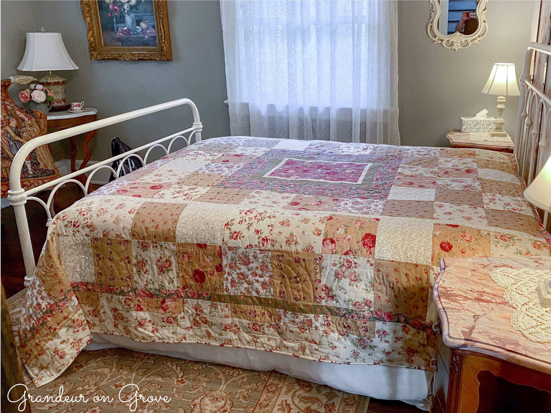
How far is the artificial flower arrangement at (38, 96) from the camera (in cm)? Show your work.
Edge pixels: (19, 92), (52, 101)
Physical span: about 26.6 cm
Apparent span = sqrt((52 - 19)^2 + (101 - 92)^2) = 34 px
Focal length: about 510 px
Depth = focal length * physical span / apparent span = 510 * 26.6 / 34 = 399.0 cm
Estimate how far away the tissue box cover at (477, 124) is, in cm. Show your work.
Edge pixels: (460, 125), (494, 125)
Physical span: about 23.5 cm
Apparent span = 494 - 460 = 34 px
Depth = focal length * physical span / apparent span = 510 * 23.5 / 34 = 352.5 cm
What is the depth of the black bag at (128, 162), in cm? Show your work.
Edge pixels: (114, 137), (114, 179)
Physical span: about 31.7 cm
Apparent span = 179 - 137 = 42 px
Depth = focal length * physical span / apparent span = 510 * 31.7 / 42 = 384.9 cm
